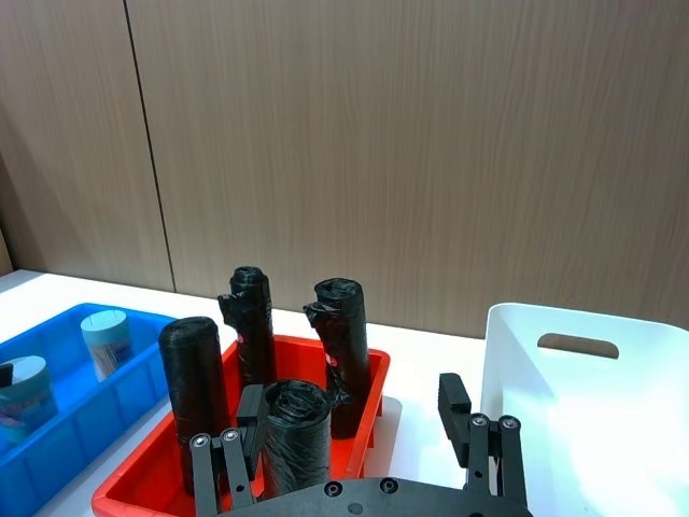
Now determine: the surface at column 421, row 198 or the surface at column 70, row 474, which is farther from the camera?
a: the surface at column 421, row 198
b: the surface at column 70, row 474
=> a
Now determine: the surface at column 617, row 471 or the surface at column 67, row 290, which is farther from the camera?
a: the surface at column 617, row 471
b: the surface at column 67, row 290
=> b
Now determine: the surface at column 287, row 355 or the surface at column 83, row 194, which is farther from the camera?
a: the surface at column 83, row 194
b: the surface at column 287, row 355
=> a
